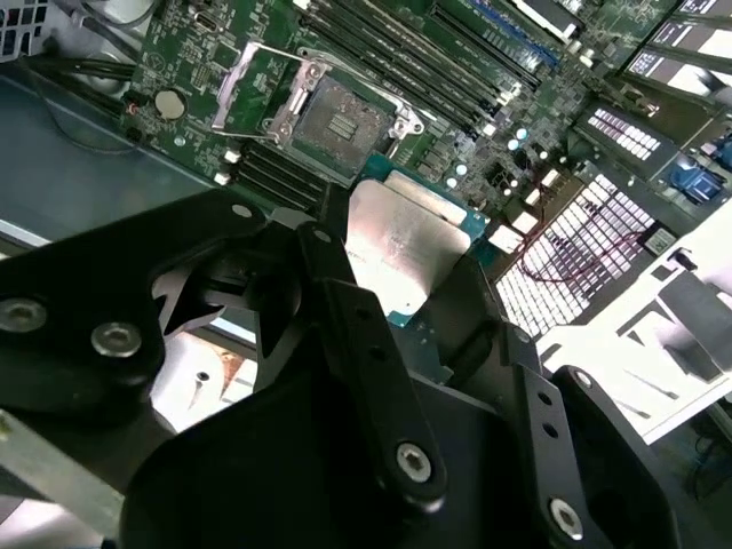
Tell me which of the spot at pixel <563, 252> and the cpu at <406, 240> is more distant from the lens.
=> the spot at pixel <563, 252>
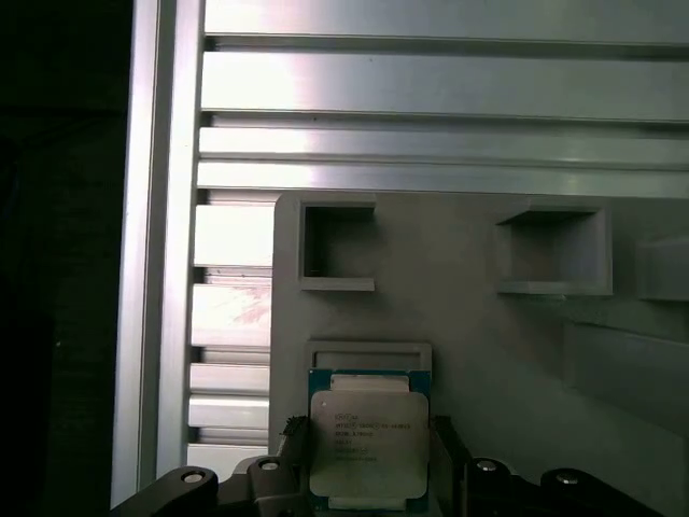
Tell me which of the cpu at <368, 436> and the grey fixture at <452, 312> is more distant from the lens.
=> the grey fixture
